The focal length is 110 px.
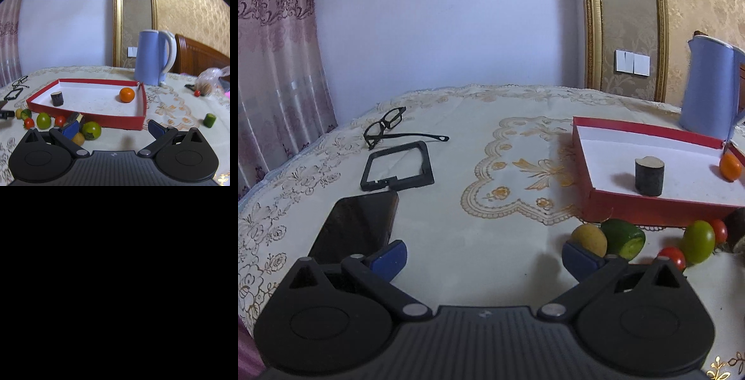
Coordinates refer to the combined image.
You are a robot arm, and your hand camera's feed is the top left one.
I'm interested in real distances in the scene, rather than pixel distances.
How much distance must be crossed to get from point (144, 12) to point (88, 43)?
2.030 ft

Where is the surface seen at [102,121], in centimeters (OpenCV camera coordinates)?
(-2.1, 4.8, 19.7)

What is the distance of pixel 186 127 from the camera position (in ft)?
0.640

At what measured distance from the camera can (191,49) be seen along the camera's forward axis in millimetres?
826

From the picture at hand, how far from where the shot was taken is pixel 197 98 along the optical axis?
12.38 inches

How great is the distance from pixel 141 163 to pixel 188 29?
1.349m

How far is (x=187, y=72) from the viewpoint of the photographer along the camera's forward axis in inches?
34.45

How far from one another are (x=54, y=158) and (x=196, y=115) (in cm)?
32.0

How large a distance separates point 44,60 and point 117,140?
121.4 cm

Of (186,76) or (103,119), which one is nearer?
(103,119)

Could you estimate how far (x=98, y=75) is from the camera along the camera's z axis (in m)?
0.522

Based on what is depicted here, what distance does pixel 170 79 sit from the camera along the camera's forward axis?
50.3 cm

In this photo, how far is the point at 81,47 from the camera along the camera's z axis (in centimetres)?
95.1

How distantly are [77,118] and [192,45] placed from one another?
1246mm

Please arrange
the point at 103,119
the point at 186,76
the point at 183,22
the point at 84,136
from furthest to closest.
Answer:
the point at 183,22 > the point at 186,76 > the point at 103,119 > the point at 84,136

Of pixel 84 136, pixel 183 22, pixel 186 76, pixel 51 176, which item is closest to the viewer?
pixel 51 176

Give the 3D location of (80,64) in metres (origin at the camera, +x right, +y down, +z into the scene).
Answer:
(-0.338, -0.316, 1.026)

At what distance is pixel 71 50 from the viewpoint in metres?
0.959

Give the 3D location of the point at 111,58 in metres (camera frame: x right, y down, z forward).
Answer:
(-0.019, -0.365, 1.012)

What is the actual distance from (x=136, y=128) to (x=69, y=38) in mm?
1067

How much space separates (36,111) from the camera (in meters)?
0.233

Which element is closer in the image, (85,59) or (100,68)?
(100,68)
